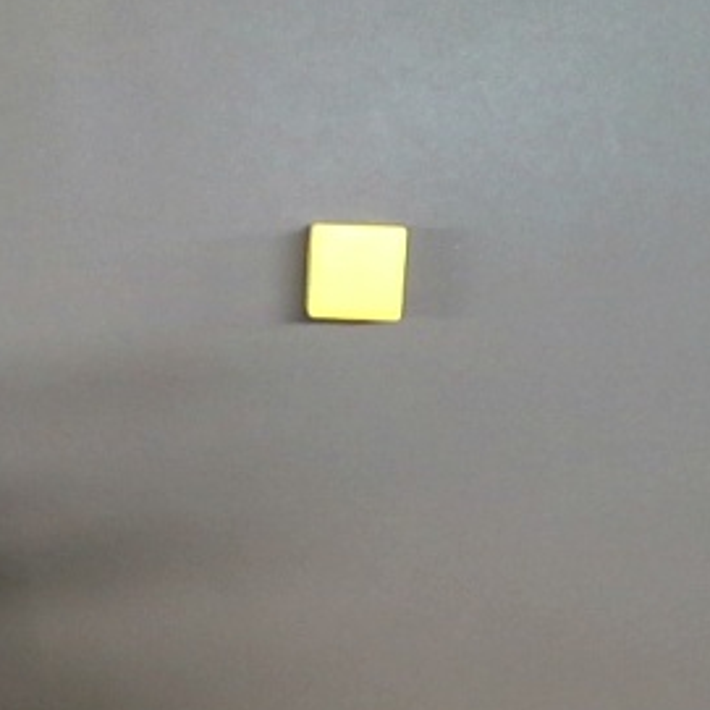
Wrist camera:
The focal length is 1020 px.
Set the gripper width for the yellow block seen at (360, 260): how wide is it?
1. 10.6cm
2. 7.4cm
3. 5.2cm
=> 3
